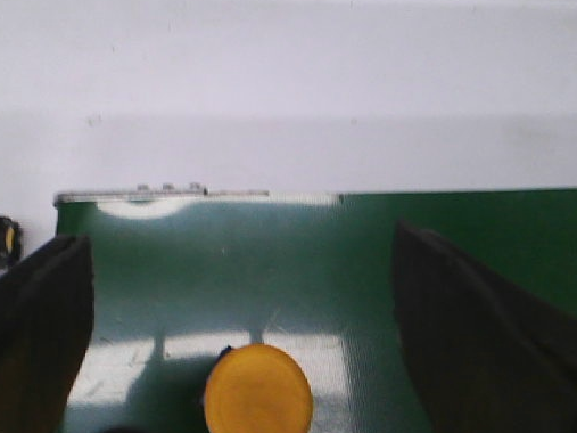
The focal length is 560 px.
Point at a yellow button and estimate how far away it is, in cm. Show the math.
Location: (258, 398)
Edges: (206, 391), (310, 391)
Size in pixels = 310 − 206 = 104 px
Real size ≈ 3.5 cm
Depth = focal length × real size / size in pixels = 560 × 3.5 / 104 = 18.8 cm
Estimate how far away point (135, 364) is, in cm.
26.3
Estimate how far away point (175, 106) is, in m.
0.386
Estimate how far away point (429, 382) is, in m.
0.098
